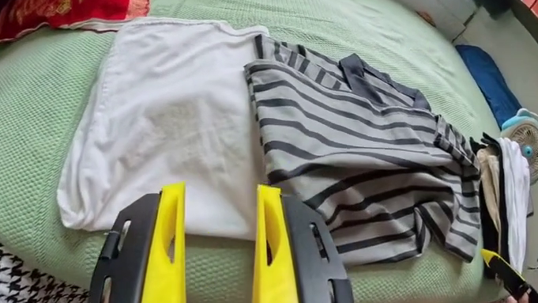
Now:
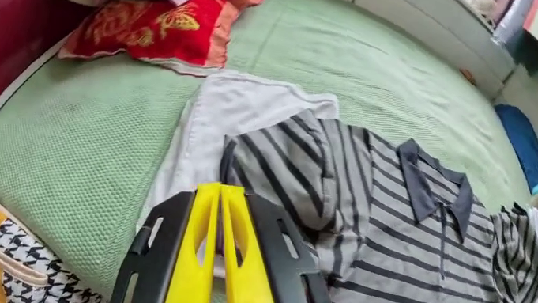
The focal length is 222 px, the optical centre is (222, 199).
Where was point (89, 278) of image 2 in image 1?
[27, 255]
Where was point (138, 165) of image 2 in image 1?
[57, 129]
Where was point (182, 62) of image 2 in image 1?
[101, 21]
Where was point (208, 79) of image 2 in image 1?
[123, 28]
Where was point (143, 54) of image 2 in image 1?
[63, 22]
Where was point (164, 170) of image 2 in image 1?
[81, 128]
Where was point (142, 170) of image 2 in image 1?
[61, 133]
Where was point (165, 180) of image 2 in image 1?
[82, 138]
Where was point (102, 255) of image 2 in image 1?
[32, 228]
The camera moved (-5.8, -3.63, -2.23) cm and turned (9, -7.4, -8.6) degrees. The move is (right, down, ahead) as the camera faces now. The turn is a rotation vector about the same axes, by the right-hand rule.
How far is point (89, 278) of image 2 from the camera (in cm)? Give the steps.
Same point in image 1: (27, 255)
Lens distortion: too large to triangulate
Depth ≈ 26.8 cm
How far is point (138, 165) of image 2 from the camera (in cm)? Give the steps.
Same point in image 1: (57, 129)
Lens distortion: too large to triangulate
Depth ≈ 32.3 cm
